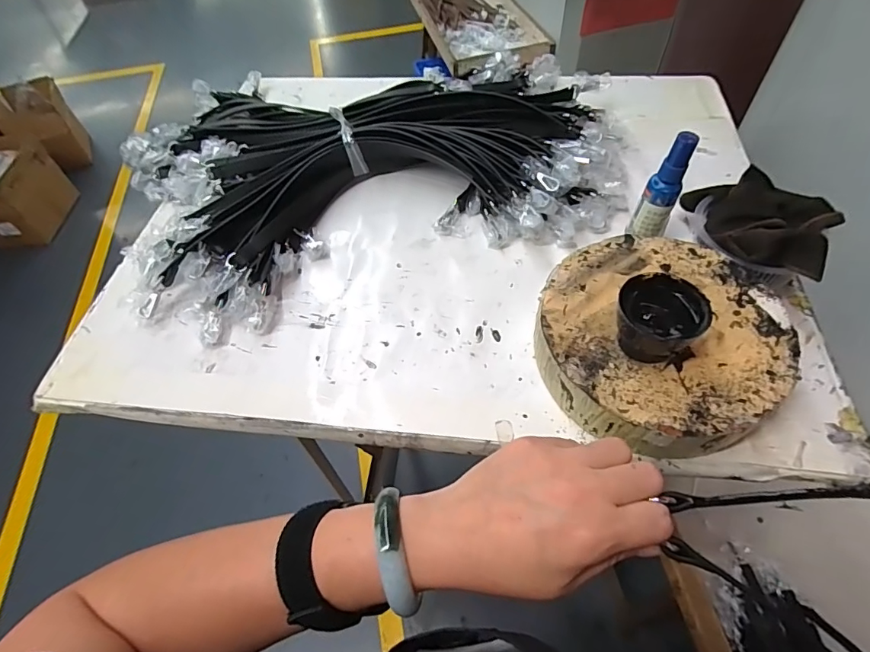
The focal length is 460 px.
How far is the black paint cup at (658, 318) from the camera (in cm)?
35.9
